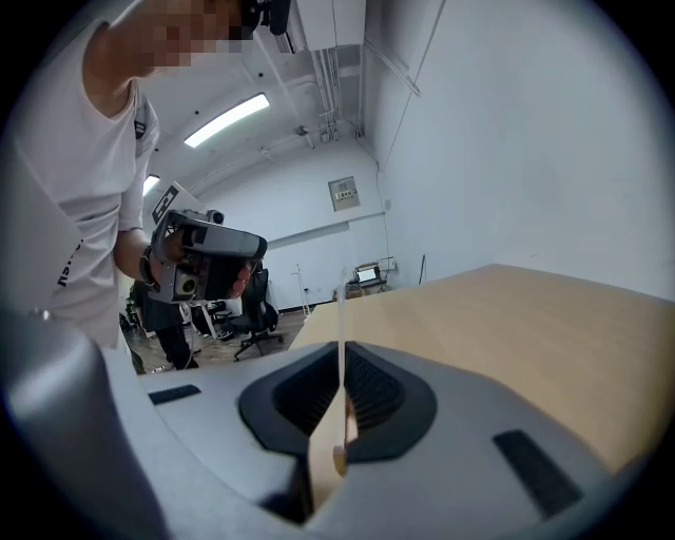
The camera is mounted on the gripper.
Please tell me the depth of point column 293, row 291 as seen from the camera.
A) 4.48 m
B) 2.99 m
B
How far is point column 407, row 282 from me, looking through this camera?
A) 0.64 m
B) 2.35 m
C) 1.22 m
B
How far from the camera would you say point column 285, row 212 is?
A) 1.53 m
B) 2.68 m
B
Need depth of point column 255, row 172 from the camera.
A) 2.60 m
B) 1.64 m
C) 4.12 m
A
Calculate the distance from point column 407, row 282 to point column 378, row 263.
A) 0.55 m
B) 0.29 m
A
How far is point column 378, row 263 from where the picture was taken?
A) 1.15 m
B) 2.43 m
B
